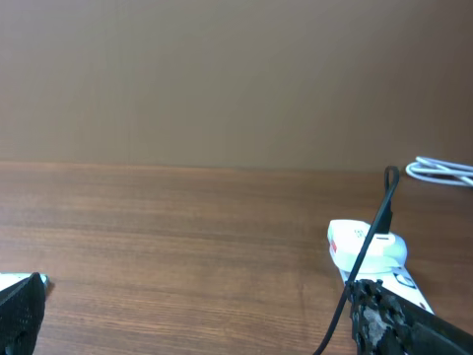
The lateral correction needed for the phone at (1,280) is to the left.
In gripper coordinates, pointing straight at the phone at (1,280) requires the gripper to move down.
